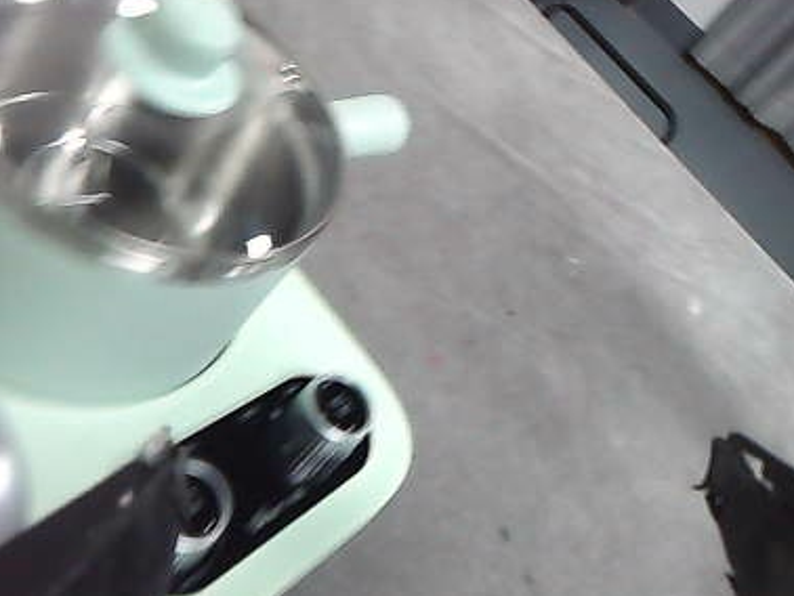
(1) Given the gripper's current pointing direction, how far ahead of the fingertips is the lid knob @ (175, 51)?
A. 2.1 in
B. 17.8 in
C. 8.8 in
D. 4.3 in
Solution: C.
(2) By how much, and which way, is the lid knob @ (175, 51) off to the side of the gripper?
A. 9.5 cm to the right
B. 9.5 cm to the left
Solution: B.
